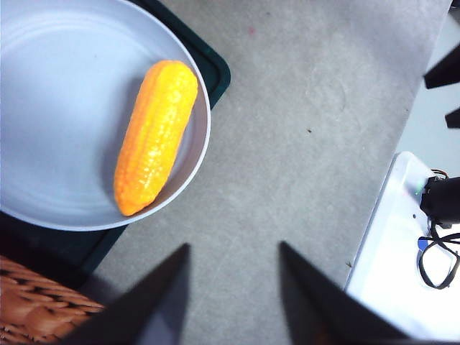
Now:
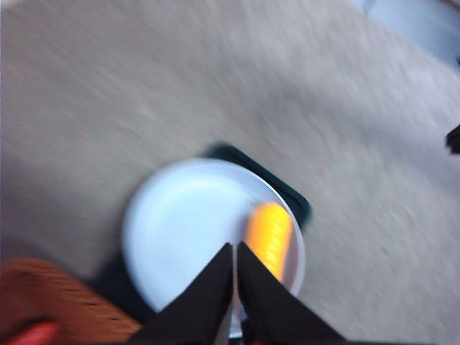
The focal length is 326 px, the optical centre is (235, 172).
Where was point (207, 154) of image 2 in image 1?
out of view
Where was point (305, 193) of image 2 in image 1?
[225, 55]
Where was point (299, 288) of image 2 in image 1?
[203, 170]
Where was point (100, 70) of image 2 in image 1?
out of view
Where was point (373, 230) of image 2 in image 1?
[300, 106]
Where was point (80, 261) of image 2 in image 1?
out of view
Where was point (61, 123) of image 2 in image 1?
out of view
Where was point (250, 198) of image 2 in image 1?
[147, 52]
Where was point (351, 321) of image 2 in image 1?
[260, 205]
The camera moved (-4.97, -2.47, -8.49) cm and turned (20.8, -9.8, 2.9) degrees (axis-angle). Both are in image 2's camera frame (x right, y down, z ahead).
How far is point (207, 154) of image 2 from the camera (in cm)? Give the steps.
Same point in image 1: out of view, so can't triangulate
Estimated depth ~ 45.8 cm
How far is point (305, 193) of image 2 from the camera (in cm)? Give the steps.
Same point in image 1: (225, 55)
Lens distortion: small
Corrected for the turn = (225, 55) rotated by (-20.8, 9.8, -2.9) degrees = (278, 177)
Parallax in x = 278 - 305 = -27 px
Pixels from centre = 278 - 235 = 43 px
Depth = (focal length * move right - pixels from centre * move ahead) / parallax = (326 * (-4.97) - 43 * (-8.49)) / (-27) = (-1620.22 - (-365.07)) / (-27) = -1255.15 / (-27) = 46.5 cm
